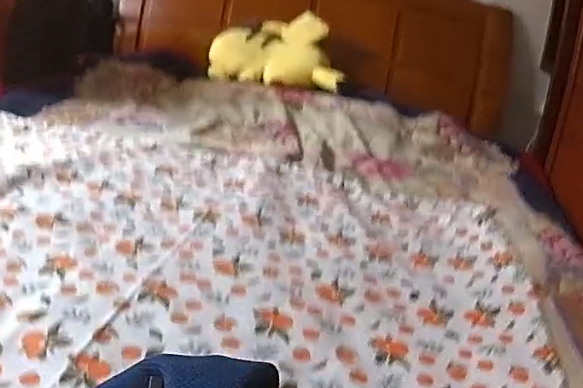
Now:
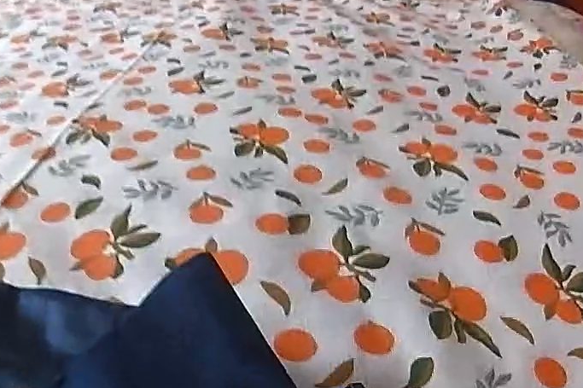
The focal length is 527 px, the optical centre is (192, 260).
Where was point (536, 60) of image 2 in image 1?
[495, 272]
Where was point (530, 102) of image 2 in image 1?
[478, 310]
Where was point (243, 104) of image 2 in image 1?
[265, 291]
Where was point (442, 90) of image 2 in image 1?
[413, 295]
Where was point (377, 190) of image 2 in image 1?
[346, 371]
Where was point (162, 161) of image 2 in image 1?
[205, 328]
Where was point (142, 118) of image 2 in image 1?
[192, 289]
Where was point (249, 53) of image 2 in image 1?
[275, 243]
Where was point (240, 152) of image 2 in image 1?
[258, 330]
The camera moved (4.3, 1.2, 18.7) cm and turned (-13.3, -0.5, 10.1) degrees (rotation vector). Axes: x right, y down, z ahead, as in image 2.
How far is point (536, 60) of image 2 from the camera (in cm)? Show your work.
In image 1: (495, 272)
Lens distortion: too large to triangulate
Depth ≈ 48.7 cm
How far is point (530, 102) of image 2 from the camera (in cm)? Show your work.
In image 1: (478, 310)
Lens distortion: too large to triangulate
Depth ≈ 43.4 cm
